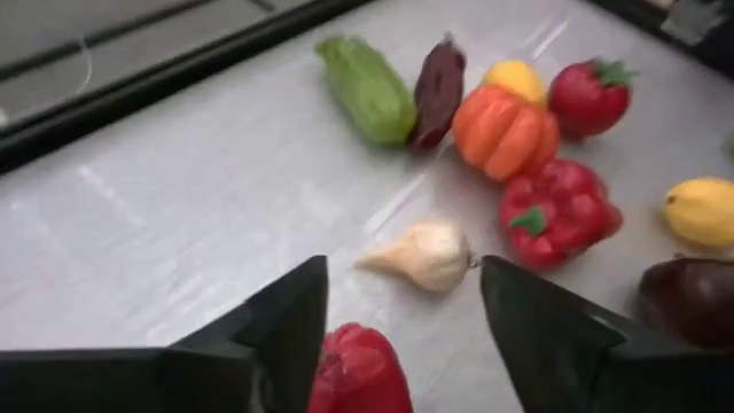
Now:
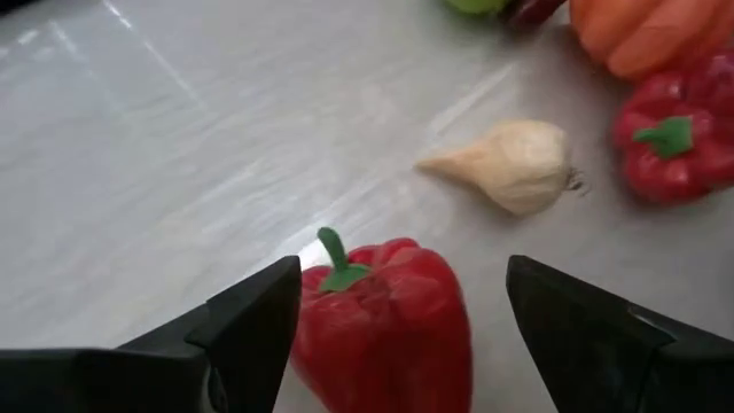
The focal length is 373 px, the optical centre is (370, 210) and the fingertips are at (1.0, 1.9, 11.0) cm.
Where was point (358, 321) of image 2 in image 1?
[323, 388]
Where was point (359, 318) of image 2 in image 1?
[323, 386]
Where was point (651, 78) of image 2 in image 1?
[514, 180]
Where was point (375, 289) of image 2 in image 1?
[332, 363]
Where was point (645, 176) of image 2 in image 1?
[525, 249]
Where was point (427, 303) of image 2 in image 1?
[372, 366]
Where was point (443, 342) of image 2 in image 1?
[386, 395]
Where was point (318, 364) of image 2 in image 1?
out of view
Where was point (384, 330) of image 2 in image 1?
[342, 392]
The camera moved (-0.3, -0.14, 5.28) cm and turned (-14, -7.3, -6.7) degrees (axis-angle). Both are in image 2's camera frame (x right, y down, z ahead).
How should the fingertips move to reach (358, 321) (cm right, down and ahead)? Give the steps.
In image 1: (323, 388)
Lens distortion: small
With the camera's turn undone = (323, 388) rotated by (14, 7.3, 6.7) degrees = (359, 282)
Parallax in y = 282 - 321 = -39 px
Pixels from centre = 282 - 210 = 72 px
Depth = (focal length * move down - pixels from centre * move ahead) / parallax = (373 * (-0.14) - 72 * 5.28) / (-39) = (-52.22 - 380.16) / (-39) = -432.38 / (-39) = 11.1 cm
Right of the camera = (x - centre x) * depth / focal length = (358 - 370) * 11.1 / 373 = -0.4 cm
Down from the camera = (y - centre y) * depth / focal length = (321 - 210) * 11.1 / 373 = 3.3 cm
Offset = (right, down, depth) - fingertips = (-0.4, 3.3, 11.1) - (1.0, 1.9, 11.0) = (-1.4, 1.4, 0.1) cm
Between the fingers? maybe
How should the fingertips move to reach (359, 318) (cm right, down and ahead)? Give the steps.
In image 1: (323, 386)
Lens distortion: small
With the camera's turn undone = (323, 386) rotated by (14, 7.3, 6.7) degrees = (359, 280)
Parallax in y = 280 - 318 = -38 px
Pixels from centre = 280 - 210 = 70 px
Depth = (focal length * move down - pixels from centre * move ahead) / parallax = (373 * (-0.14) - 70 * 5.28) / (-38) = (-52.22 - 369.6) / (-38) = -421.82 / (-38) = 11.1 cm
Right of the camera = (x - centre x) * depth / focal length = (359 - 370) * 11.1 / 373 = -0.3 cm
Down from the camera = (y - centre y) * depth / focal length = (318 - 210) * 11.1 / 373 = 3.2 cm
Offset = (right, down, depth) - fingertips = (-0.3, 3.2, 11.1) - (1.0, 1.9, 11.0) = (-1.3, 1.3, 0.1) cm
Between the fingers? maybe
